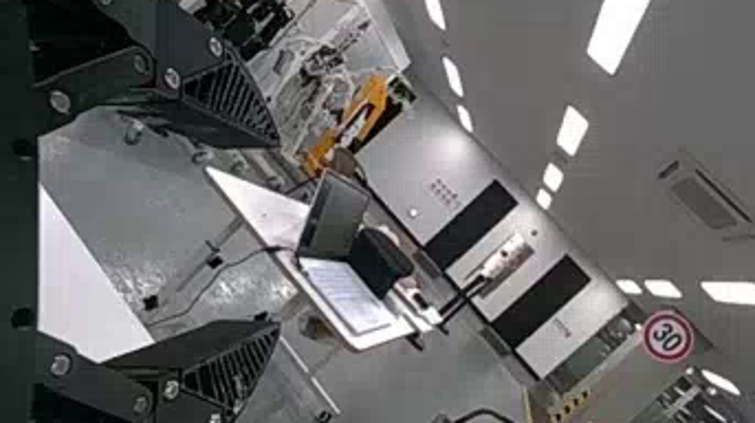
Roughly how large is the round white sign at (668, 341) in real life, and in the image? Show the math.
Real size: about 47.1 cm
Opposite edges: (668, 311), (668, 362)
Size in pixels = 362 - 311 = 51 px
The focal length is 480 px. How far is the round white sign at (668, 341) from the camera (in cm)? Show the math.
Depth = focal length * real size / size in pixels = 480 * 47.1 / 51 = 443.3 cm
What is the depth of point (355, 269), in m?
1.491
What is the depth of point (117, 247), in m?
1.944
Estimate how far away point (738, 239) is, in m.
3.946
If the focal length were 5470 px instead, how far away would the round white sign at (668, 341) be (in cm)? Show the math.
Depth = focal length * real size / size in pixels = 5470 * 47.1 / 51 = 5051.7 cm
